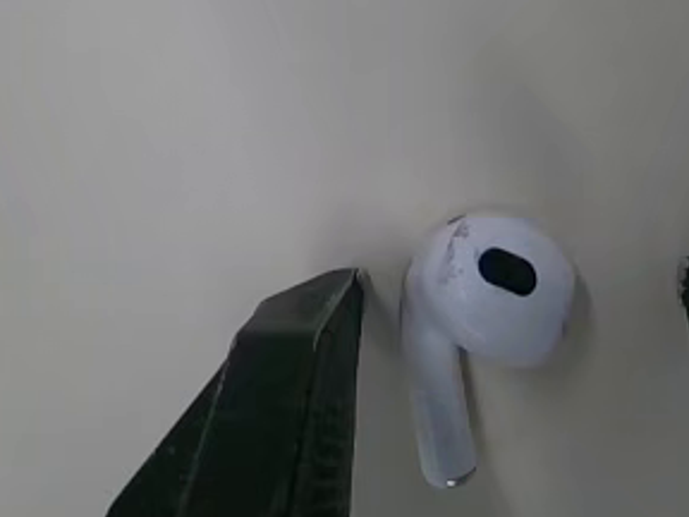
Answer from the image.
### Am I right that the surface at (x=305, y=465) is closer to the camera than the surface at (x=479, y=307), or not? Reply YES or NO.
YES.

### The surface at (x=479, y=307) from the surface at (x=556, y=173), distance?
1.6 cm.

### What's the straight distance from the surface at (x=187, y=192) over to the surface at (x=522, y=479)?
4.8 cm.

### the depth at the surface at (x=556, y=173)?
9.6 cm.

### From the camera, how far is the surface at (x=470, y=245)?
9.6 cm.

